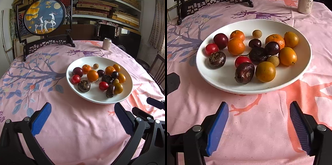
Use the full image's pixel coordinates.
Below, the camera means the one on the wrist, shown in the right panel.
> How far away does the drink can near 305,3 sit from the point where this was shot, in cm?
40.1 cm
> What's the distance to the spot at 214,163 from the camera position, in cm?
14.8 cm
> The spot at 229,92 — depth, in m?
0.228 m
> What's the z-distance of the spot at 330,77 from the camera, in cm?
22.1 cm
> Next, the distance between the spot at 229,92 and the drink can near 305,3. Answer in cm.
47.1 cm
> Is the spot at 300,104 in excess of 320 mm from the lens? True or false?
false
